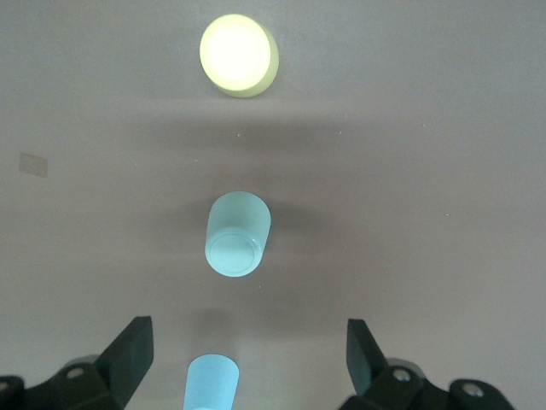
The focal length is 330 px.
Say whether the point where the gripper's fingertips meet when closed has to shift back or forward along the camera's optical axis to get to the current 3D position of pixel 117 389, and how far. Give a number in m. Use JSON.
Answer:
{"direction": "back", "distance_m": 0.045}

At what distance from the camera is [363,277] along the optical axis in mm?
434

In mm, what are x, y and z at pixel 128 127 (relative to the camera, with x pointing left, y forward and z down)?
(160, 358, -86)

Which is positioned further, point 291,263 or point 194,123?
point 291,263

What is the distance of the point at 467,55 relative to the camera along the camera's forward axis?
340mm

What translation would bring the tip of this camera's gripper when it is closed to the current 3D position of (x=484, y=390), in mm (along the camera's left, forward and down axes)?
(-71, -69, -7)

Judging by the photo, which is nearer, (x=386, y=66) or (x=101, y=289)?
(x=386, y=66)

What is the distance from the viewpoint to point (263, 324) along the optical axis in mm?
458

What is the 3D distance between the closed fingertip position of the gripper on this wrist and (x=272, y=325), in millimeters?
314

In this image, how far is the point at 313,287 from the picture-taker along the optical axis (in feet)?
1.435

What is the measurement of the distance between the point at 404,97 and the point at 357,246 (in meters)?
0.182

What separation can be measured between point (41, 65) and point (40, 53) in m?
0.011

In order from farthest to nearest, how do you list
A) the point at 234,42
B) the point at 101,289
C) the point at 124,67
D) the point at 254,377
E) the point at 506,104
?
the point at 254,377 → the point at 101,289 → the point at 506,104 → the point at 124,67 → the point at 234,42

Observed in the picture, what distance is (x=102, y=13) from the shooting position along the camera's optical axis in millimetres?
318

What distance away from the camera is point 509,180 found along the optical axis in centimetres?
39.0

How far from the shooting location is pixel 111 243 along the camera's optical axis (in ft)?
1.336

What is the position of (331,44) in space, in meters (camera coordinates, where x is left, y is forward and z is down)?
(-0.057, 0.334, -0.164)

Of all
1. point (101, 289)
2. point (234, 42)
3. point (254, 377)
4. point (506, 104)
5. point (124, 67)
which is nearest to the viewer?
point (234, 42)

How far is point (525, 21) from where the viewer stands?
33.0 centimetres

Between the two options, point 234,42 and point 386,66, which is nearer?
point 234,42

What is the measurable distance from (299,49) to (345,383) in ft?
1.536

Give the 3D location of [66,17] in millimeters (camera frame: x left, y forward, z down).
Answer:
(203, 318, -184)

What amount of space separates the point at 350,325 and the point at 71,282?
0.414 meters

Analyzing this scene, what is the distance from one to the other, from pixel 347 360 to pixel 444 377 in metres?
0.463

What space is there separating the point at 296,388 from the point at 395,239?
28.0 centimetres

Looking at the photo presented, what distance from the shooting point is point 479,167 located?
1.258 feet

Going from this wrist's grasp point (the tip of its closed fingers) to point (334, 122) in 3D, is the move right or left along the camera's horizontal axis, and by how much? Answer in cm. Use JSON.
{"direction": "right", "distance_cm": 7.6}
